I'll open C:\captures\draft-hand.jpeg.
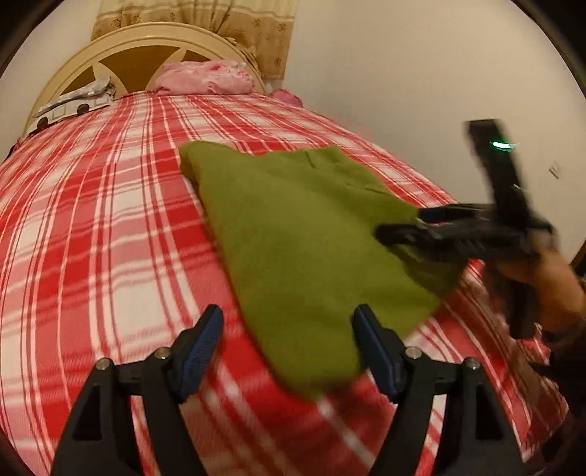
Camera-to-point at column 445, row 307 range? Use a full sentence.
The range from the camera to the point at column 445, row 307 is 19.6 cm.
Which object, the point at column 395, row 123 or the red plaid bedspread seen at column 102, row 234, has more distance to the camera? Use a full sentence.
Of the point at column 395, row 123 and the red plaid bedspread seen at column 102, row 234, the more remote from the camera is the point at column 395, row 123.
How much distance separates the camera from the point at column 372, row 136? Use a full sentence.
The range from the camera to the point at column 372, row 136 is 142.7 cm.
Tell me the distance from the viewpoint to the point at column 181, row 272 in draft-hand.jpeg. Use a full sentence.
The depth of the point at column 181, row 272 in draft-hand.jpeg is 17.0 cm.
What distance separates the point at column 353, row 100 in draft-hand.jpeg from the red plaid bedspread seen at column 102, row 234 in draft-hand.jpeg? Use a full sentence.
The distance of the point at column 353, row 100 in draft-hand.jpeg from the red plaid bedspread seen at column 102, row 234 in draft-hand.jpeg is about 187.8 cm.
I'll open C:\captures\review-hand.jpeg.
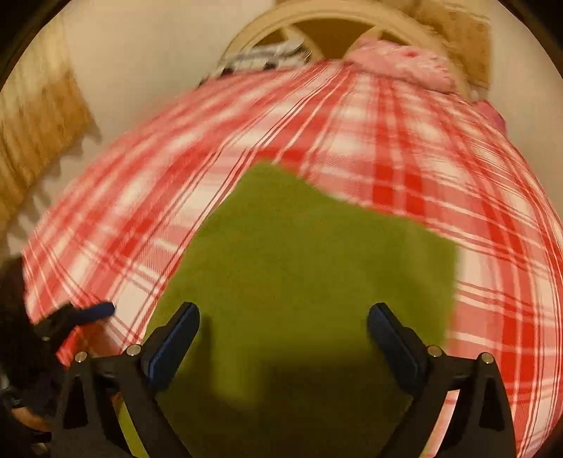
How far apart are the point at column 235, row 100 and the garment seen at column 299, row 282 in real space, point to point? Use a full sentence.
Measured in 3D, the distance from the point at column 235, row 100 to the garment seen at column 299, row 282 is 63.3 cm.
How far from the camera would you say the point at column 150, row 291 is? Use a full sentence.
The camera is separated from the point at column 150, row 291 by 20.1 cm.
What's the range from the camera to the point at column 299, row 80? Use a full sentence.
From the lens, the point at column 299, row 80 is about 66.2 cm away.
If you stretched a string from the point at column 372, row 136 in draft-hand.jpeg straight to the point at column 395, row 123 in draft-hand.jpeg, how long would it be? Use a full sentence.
The estimated distance from the point at column 395, row 123 in draft-hand.jpeg to the point at column 372, row 136 in draft-hand.jpeg is 23.6 cm.
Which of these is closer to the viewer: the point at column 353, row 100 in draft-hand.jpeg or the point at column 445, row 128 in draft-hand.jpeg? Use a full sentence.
Between the point at column 445, row 128 in draft-hand.jpeg and the point at column 353, row 100 in draft-hand.jpeg, the nearer to the camera turns out to be the point at column 445, row 128 in draft-hand.jpeg.
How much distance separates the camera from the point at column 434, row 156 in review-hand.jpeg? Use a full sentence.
Seen from the camera, the point at column 434, row 156 in review-hand.jpeg lies at a depth of 27.7 cm.
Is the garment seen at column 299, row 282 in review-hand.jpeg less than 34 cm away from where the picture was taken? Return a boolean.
true
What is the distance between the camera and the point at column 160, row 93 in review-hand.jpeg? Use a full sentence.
Judging by eye, the point at column 160, row 93 in review-hand.jpeg is 141.0 cm from the camera.
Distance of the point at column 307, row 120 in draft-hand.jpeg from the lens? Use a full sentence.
The camera sees the point at column 307, row 120 in draft-hand.jpeg at a depth of 71.8 cm.
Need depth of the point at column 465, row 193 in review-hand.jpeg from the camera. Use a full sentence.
The range from the camera to the point at column 465, row 193 in review-hand.jpeg is 22.2 cm.
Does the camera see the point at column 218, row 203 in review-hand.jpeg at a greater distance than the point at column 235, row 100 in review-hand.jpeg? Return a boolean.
false
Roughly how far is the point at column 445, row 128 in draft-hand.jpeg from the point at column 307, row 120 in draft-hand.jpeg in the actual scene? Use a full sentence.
From the point at column 445, row 128 in draft-hand.jpeg to the point at column 307, row 120 in draft-hand.jpeg it is 90.2 cm.
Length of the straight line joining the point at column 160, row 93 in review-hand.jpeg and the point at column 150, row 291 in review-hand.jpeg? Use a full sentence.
The real-world distance between the point at column 160, row 93 in review-hand.jpeg and the point at column 150, row 291 in review-hand.jpeg is approximately 213.1 cm.
